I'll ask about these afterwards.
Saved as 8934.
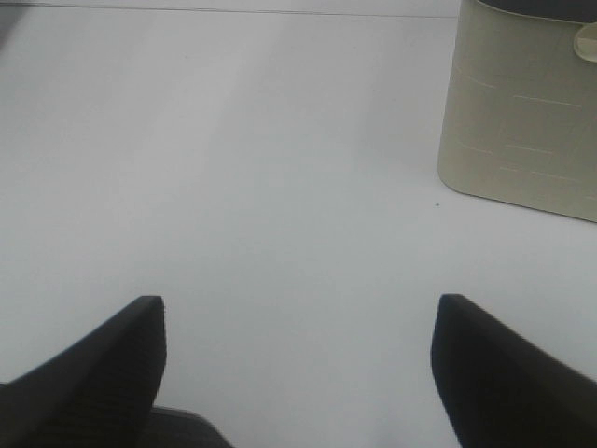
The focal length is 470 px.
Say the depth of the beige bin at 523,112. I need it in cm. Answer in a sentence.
From the viewpoint of this photo, the beige bin at 523,112 is 35.5 cm away.
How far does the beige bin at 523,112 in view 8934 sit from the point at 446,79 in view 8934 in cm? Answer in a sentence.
Between the point at 446,79 in view 8934 and the beige bin at 523,112 in view 8934, the distance is 22.6 cm.
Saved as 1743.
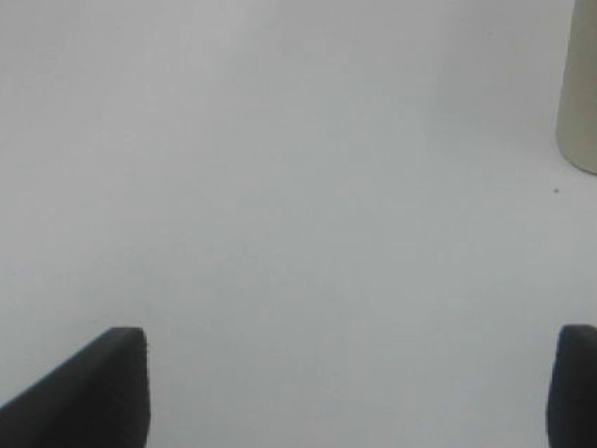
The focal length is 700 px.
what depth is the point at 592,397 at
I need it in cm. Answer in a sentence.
The camera sees the point at 592,397 at a depth of 10.2 cm.
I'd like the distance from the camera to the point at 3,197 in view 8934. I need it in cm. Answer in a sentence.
Seen from the camera, the point at 3,197 in view 8934 lies at a depth of 47.7 cm.
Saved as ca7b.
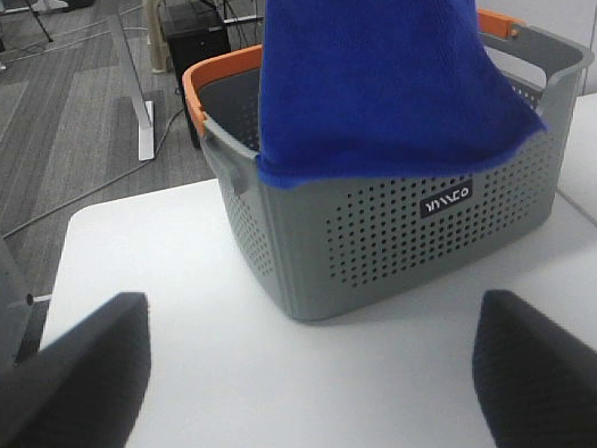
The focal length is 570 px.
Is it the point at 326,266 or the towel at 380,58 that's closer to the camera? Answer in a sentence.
For the point at 326,266 versus the towel at 380,58, closer to the camera is the towel at 380,58.
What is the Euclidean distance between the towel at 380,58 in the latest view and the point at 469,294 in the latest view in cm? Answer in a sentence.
The distance separating the towel at 380,58 in the latest view and the point at 469,294 in the latest view is roughly 27.0 cm.
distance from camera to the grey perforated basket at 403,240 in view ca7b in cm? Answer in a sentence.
Seen from the camera, the grey perforated basket at 403,240 in view ca7b lies at a depth of 51.8 cm.
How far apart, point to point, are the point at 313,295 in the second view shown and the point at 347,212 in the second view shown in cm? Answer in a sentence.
A straight line from the point at 313,295 in the second view shown to the point at 347,212 in the second view shown would be 6.3 cm long.
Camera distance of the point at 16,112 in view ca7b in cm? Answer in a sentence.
Along the camera's viewing axis, the point at 16,112 in view ca7b is 250.7 cm out.
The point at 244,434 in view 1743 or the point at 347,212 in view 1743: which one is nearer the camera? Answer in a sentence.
In the comparison between the point at 244,434 in view 1743 and the point at 347,212 in view 1743, the closer to the camera is the point at 244,434 in view 1743.
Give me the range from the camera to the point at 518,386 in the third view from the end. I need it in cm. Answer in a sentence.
The estimated depth of the point at 518,386 in the third view from the end from the camera is 8.1 cm.
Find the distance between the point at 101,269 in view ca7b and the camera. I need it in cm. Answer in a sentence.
Relative to the camera, the point at 101,269 in view ca7b sits at a depth of 64.9 cm.
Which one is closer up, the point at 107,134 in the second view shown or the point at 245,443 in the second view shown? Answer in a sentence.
Out of the point at 107,134 in the second view shown and the point at 245,443 in the second view shown, closest to the camera is the point at 245,443 in the second view shown.
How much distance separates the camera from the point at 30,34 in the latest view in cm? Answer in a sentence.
The image puts the point at 30,34 in the latest view at a depth of 333.2 cm.
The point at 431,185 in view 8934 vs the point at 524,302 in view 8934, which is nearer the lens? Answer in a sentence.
Looking at the point at 431,185 in view 8934 and the point at 524,302 in view 8934, what sits nearer the lens is the point at 524,302 in view 8934.
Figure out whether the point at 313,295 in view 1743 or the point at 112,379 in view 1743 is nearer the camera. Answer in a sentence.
Comparing the point at 112,379 in view 1743 with the point at 313,295 in view 1743, the nearer to the camera is the point at 112,379 in view 1743.
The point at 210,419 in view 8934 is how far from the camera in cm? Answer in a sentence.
The camera sees the point at 210,419 in view 8934 at a depth of 33.2 cm.
